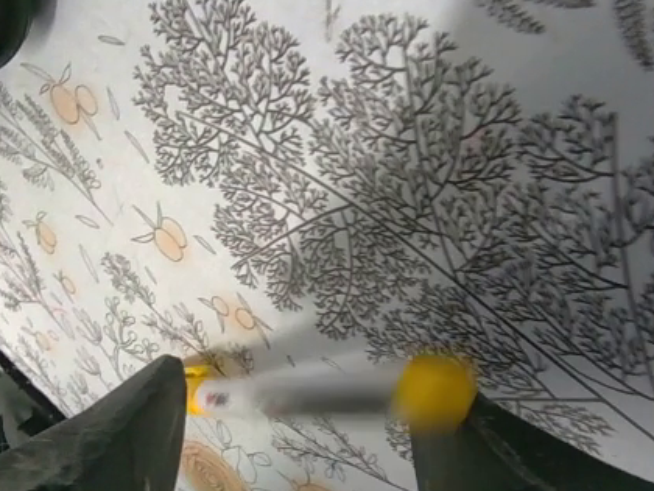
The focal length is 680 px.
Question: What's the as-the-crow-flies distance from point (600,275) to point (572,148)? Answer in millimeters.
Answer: About 23 mm.

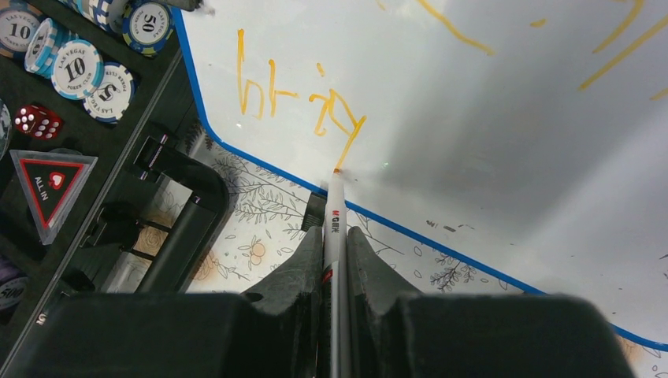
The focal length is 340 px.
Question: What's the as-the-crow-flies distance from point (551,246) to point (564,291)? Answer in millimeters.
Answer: About 39 mm.

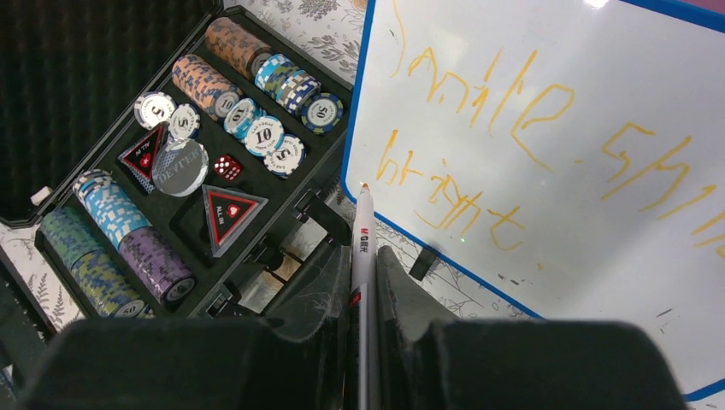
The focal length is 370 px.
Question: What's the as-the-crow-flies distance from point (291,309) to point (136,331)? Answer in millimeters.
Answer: About 52 mm.

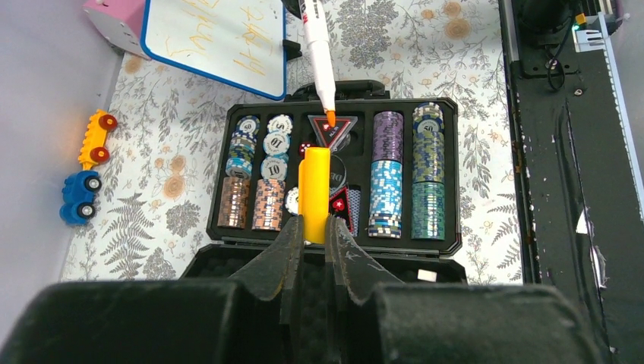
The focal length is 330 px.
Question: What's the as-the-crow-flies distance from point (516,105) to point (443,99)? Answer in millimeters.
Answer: About 122 mm.

